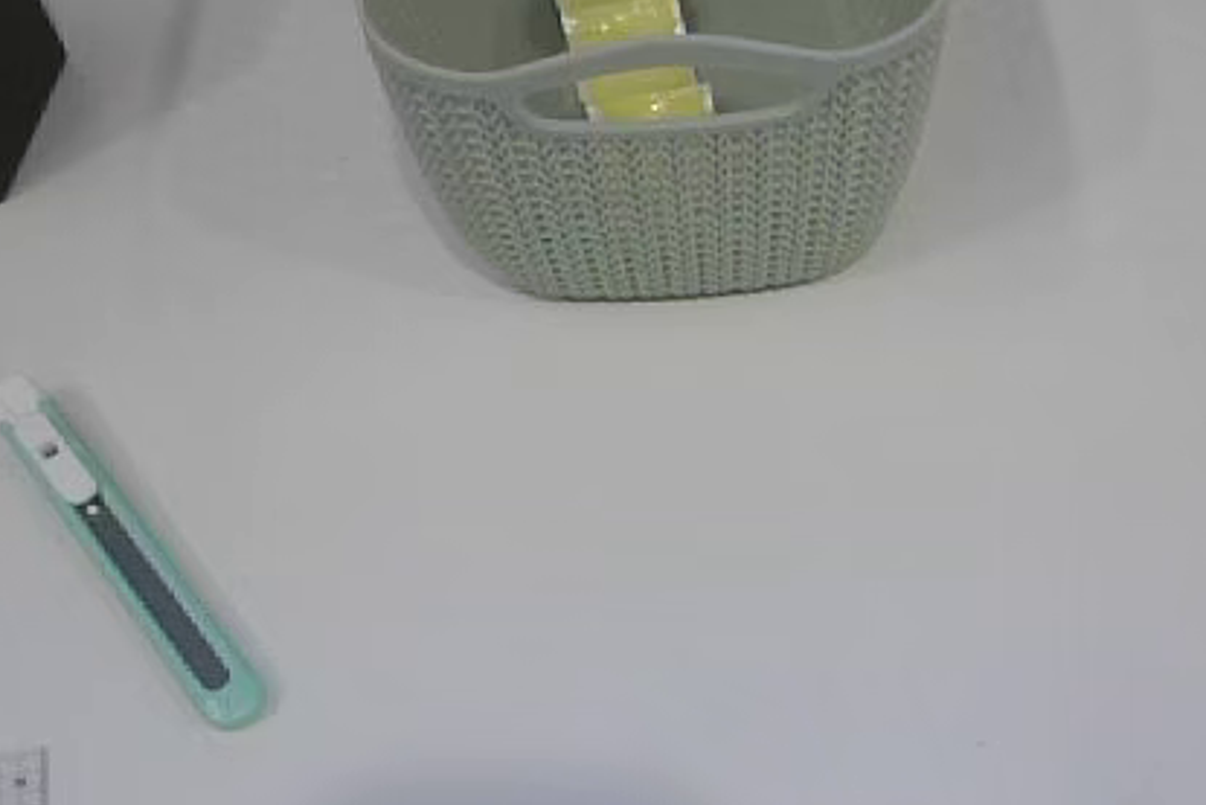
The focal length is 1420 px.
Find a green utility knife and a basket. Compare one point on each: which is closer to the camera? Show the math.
Green utility knife: pixel (77, 483), depth ≈ 37.1 cm
Basket: pixel (812, 18), depth ≈ 49.0 cm
Compare the depths: 37.1 < 49.0
Answer: green utility knife
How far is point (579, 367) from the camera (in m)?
0.41
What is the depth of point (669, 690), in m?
0.35
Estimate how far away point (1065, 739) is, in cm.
34.5
